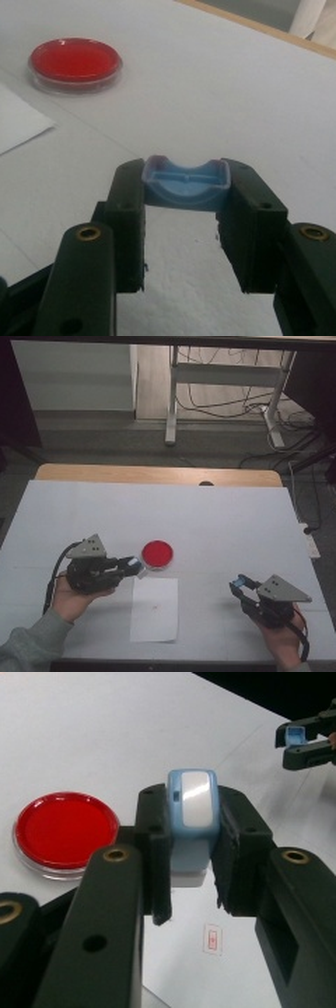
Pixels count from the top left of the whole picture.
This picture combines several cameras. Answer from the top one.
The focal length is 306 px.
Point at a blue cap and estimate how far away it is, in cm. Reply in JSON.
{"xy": [185, 183], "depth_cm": 8.1}
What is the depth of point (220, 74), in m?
0.301
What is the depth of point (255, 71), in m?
0.312
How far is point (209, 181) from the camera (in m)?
0.082
